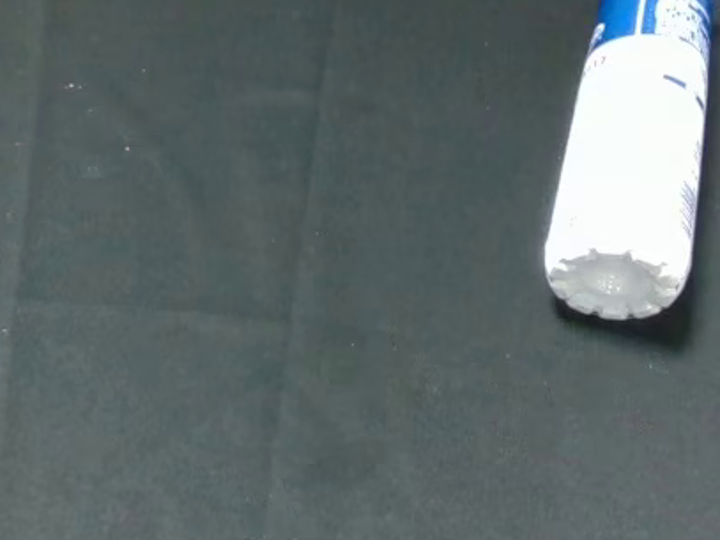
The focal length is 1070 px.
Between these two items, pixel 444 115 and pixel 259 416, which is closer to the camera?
pixel 259 416

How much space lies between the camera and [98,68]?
0.459m

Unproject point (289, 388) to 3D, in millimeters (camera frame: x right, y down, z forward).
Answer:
(-26, 43, 387)

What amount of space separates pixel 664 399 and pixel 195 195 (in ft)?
0.643

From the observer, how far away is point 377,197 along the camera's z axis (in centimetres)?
43.7

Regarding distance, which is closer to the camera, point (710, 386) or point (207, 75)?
point (710, 386)

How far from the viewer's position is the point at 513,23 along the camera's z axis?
0.496m

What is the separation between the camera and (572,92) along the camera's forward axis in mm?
477

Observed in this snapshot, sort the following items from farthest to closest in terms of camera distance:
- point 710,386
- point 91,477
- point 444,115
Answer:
point 444,115 → point 710,386 → point 91,477

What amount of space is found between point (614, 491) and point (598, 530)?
16 mm

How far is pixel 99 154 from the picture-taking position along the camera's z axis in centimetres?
43.5

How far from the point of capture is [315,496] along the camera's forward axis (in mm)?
366

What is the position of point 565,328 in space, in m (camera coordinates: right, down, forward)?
(0.078, 0.022, 0.412)

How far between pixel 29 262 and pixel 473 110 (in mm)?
196

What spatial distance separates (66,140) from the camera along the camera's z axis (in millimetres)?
438

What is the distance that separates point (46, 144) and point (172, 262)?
0.253 ft

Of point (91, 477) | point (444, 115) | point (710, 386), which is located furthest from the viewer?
point (444, 115)

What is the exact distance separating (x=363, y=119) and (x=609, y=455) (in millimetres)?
173

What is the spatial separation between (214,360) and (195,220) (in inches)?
2.48

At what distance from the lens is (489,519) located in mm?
368

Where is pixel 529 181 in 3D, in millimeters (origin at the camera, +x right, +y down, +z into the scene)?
(70, -36, 448)

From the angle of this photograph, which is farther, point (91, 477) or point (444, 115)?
point (444, 115)

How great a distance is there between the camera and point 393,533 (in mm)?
362
